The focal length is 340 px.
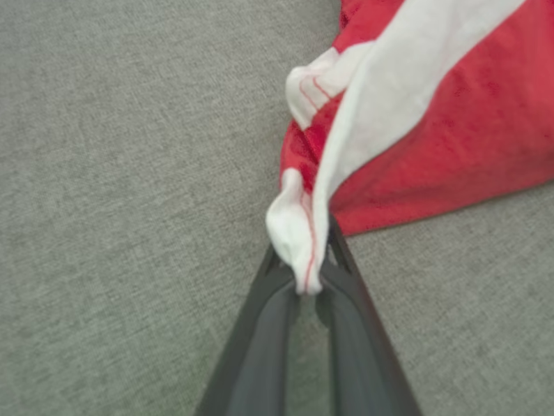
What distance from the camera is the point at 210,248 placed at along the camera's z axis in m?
0.104

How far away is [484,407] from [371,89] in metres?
0.093

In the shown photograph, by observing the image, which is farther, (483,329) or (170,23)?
(170,23)

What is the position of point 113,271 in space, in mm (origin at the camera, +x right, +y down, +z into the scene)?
(-46, 18, 99)

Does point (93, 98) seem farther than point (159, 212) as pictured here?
Yes

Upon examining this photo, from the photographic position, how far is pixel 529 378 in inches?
3.74

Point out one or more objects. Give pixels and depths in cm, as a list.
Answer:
- garment (514, 104): 9.1 cm
- cushion (27, 209): 10.7 cm

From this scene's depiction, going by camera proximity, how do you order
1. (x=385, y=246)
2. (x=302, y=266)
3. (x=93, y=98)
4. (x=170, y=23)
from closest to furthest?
(x=302, y=266), (x=385, y=246), (x=93, y=98), (x=170, y=23)

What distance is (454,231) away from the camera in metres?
0.112

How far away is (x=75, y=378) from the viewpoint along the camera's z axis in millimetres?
87

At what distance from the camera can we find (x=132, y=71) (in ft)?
0.447

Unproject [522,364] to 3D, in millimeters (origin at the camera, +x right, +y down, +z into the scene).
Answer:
(73, 47, 96)

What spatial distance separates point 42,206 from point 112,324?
44mm

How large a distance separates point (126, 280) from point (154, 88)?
0.075 m

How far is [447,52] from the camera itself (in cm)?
8.6

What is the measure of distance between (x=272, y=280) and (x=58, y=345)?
6.0 centimetres

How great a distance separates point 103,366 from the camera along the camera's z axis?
89 mm

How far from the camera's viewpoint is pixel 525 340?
0.325 ft
